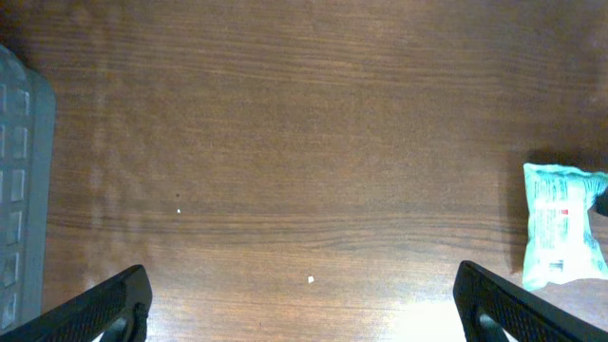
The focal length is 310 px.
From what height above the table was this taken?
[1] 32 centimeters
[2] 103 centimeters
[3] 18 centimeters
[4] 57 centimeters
1
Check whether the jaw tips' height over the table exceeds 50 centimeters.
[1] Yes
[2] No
2
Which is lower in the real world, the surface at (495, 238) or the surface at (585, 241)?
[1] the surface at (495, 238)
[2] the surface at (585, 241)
1
